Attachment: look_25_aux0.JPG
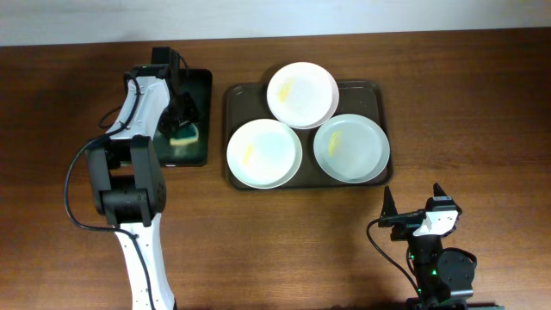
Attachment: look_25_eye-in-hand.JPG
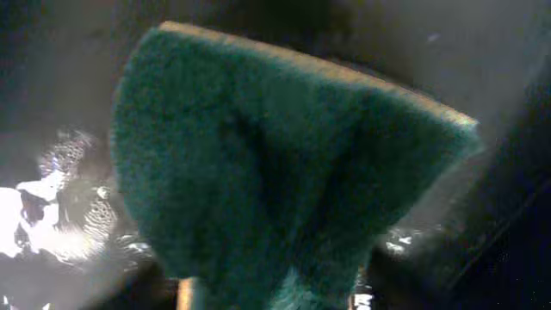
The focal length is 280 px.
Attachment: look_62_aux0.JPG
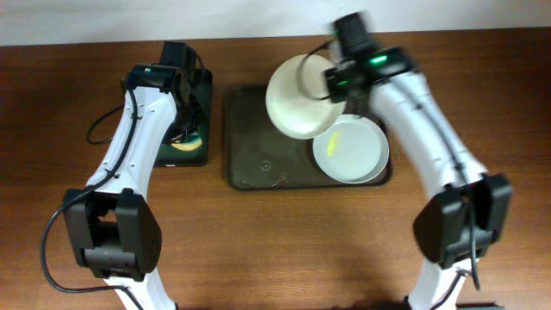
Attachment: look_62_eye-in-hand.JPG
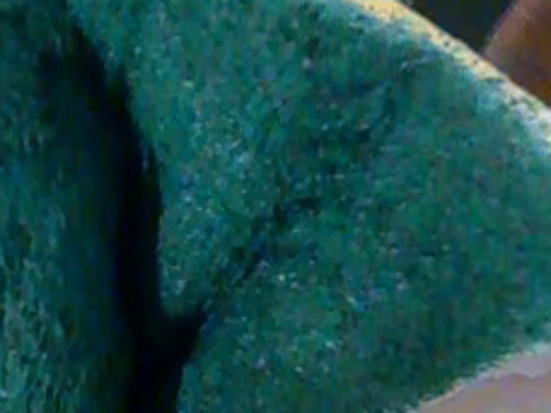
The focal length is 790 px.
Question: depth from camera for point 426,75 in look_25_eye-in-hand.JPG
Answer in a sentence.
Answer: It's roughly 3.2 inches from the lens.

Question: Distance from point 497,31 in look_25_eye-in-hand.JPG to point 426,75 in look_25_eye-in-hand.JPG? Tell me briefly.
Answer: About 0.9 inches, straight-line.

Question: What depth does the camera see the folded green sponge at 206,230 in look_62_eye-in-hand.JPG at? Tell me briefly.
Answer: Maybe 2.7 inches.

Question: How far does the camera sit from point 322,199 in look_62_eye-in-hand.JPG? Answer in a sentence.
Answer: It's about 2.6 inches away.

